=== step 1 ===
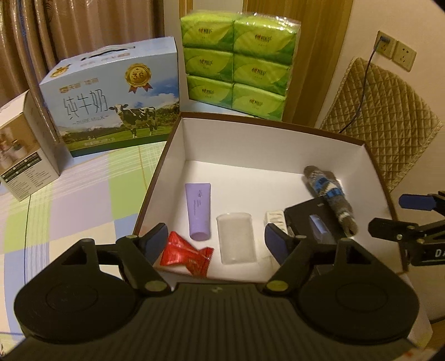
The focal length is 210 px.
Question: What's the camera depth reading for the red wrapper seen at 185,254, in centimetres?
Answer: about 26.5cm

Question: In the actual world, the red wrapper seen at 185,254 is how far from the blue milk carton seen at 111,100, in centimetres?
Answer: about 30.1cm

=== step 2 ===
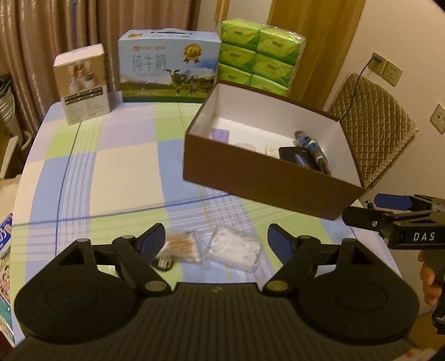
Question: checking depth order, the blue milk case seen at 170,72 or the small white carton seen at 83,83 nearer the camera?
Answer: the small white carton

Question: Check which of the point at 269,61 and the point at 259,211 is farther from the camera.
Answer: the point at 269,61

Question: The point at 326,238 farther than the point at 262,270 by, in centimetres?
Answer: about 5.3cm

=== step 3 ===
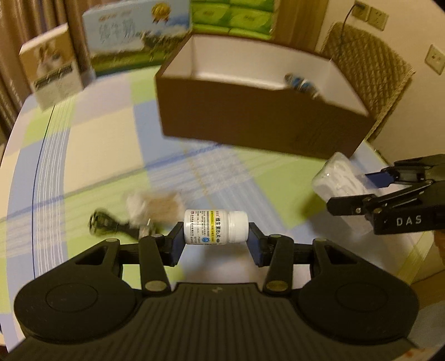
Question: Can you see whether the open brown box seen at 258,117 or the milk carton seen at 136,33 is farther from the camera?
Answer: the milk carton

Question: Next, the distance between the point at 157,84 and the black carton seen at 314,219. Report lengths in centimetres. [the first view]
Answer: about 34.9cm

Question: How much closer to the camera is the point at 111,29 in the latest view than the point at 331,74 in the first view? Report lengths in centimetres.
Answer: 35.4cm

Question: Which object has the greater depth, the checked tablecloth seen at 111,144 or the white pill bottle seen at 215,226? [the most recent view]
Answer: the checked tablecloth

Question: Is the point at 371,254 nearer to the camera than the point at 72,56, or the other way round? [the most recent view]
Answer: the point at 371,254

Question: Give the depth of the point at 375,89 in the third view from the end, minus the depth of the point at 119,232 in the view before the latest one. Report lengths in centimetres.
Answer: 21.7cm

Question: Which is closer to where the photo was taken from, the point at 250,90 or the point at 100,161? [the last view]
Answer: the point at 250,90

